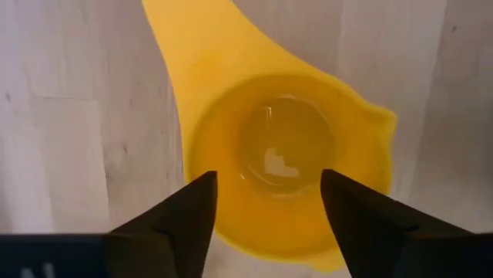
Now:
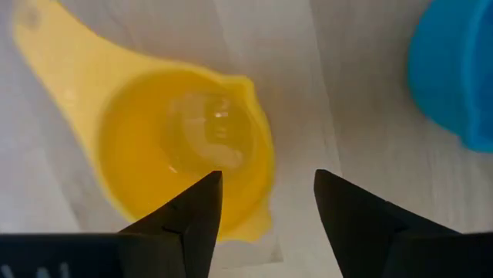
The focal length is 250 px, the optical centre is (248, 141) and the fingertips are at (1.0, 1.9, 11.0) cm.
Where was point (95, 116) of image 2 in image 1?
[204, 103]
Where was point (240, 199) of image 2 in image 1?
[305, 228]
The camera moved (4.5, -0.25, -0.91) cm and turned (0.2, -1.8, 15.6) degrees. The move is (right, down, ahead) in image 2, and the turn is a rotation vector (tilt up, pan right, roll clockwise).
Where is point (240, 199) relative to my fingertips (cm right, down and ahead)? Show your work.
Match in image 1: (305, 228)
Lens distortion: small
Corrected for the turn = (305, 228) rotated by (-0.2, 1.8, -15.6) degrees = (335, 210)
Disparity in x = 335 - 240 = 95 px
Pixels from centre = 335 - 248 = 87 px
Depth = (focal length × move right - pixels from centre × move ahead) / disparity = (250 × 4.5 - 87 × (-0.91)) / 95 = (1125 - (-79.17)) / 95 = 1204.17 / 95 = 12.7 cm
Right of the camera = (x - centre x) × depth / focal length = (240 - 248) × 12.7 / 250 = -0.4 cm
Down from the camera = (y - centre y) × depth / focal length = (199 - 141) × 12.7 / 250 = 2.9 cm
From the fingertips = (right, down, depth) - fingertips = (-0.4, 2.9, 12.7) - (1.0, 1.9, 11.0) = (-1.4, 1.0, 1.7) cm
Between the fingers? maybe
